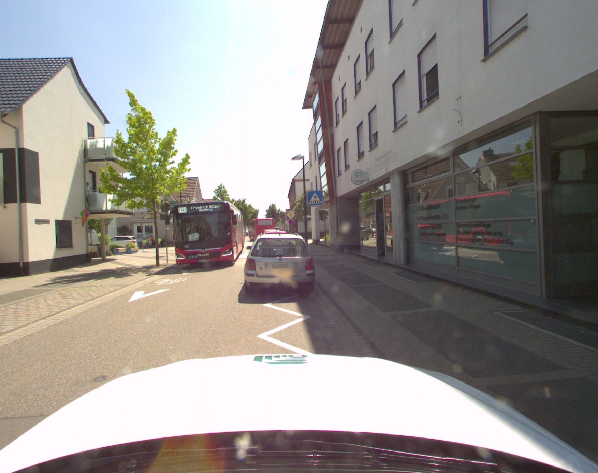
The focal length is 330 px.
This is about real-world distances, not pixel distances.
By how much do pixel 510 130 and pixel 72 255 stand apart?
62.0 ft

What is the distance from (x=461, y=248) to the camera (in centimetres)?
806

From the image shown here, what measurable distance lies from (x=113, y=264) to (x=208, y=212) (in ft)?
23.2

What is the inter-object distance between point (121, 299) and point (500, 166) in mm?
9837

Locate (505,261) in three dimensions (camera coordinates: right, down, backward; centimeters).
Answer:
(393, 47, -669)

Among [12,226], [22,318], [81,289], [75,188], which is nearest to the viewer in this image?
[22,318]

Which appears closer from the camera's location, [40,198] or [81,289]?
[81,289]

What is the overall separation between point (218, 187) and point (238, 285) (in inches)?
1820

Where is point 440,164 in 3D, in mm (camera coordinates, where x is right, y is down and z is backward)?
(4234, -2152, -10298)

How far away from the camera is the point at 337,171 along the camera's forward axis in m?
19.3

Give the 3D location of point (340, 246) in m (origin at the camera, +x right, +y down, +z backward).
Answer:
(2.38, 0.59, -19.66)

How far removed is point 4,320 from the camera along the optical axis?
6.05 meters

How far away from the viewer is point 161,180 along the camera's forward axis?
1460 cm

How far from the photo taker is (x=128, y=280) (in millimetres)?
11242

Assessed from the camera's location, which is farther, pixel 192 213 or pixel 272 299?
pixel 192 213

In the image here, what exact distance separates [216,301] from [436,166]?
6635mm

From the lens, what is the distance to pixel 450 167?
832 cm

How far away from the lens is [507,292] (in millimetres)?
6437

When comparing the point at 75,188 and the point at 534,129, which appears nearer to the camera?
the point at 534,129

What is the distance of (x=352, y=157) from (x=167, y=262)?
10.9 m

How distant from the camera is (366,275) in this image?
1031cm

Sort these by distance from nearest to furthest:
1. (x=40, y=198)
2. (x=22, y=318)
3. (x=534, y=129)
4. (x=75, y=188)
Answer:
1. (x=534, y=129)
2. (x=22, y=318)
3. (x=40, y=198)
4. (x=75, y=188)

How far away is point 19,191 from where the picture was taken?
42.8 feet
